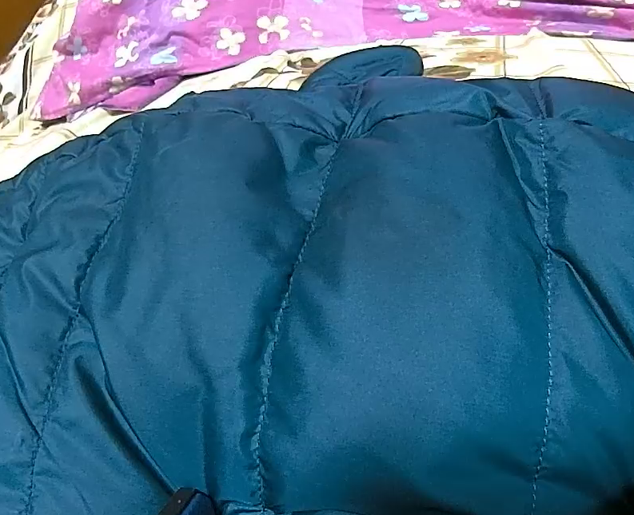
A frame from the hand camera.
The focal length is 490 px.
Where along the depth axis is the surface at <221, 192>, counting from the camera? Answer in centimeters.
13.8cm.
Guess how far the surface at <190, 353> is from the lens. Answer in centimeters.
11.4cm.
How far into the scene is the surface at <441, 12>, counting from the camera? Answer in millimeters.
670mm.
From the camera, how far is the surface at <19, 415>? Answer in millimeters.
119mm.
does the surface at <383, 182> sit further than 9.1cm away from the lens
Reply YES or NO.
YES.
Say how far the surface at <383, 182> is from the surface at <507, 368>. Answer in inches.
2.3in.
